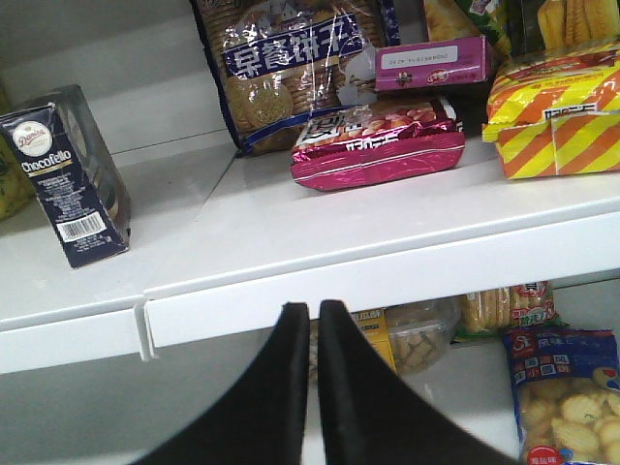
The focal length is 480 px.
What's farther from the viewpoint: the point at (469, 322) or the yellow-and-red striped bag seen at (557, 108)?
the point at (469, 322)
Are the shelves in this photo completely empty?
No, they are not.
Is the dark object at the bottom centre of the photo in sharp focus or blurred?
It is blurred.
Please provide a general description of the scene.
The photo shows white shelves holding various packaged foods, including colourful bags and boxes. A dark box labelled "ChocoTello" stands on the left, while most of the other packages are towards the centre and right. A dark, out-of-focus object, possibly part of a gripper, extends up from the bottom edge.
